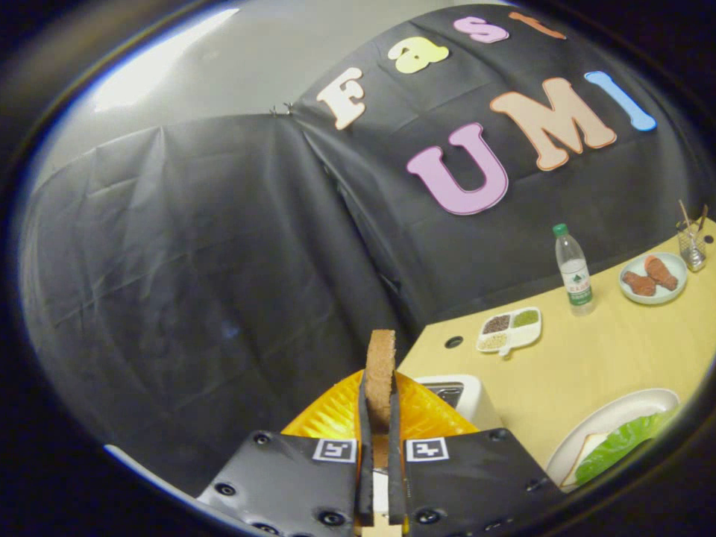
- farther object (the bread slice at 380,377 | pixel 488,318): pixel 488,318
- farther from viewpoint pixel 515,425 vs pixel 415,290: pixel 415,290
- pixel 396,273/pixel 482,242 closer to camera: pixel 482,242
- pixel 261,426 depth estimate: 492 millimeters
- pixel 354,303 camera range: 877 millimeters
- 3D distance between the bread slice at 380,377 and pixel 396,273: 869 millimeters
